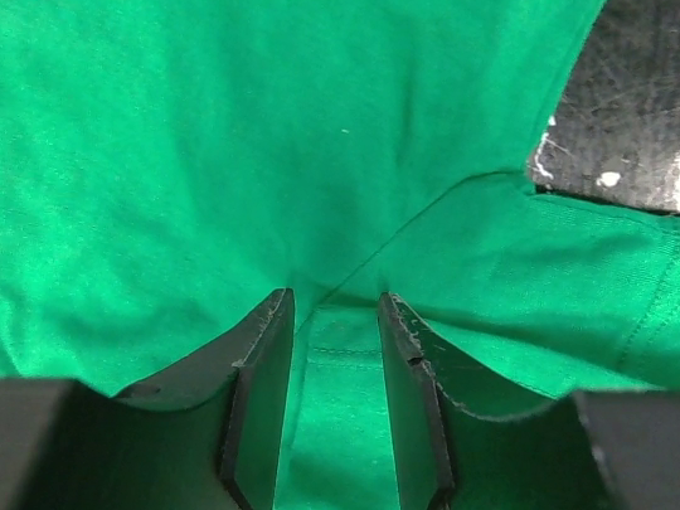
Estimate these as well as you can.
the point at column 192, row 226 distance from viewpoint (mm) = 148
the point at column 73, row 5 vs the point at column 81, row 315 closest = point at column 73, row 5
the point at column 81, row 315 ↔ the point at column 192, row 226 distance (mm) = 50
the point at column 115, row 132 camera range (mm) = 140
distance from camera to the point at column 218, row 333 (mm) = 158
viewer distance to the point at column 13, row 71 (mm) = 134
point-to-point distance the point at column 115, row 132–the point at column 549, row 305 (mm) = 135
viewer distance to the point at column 549, row 305 (mm) = 142
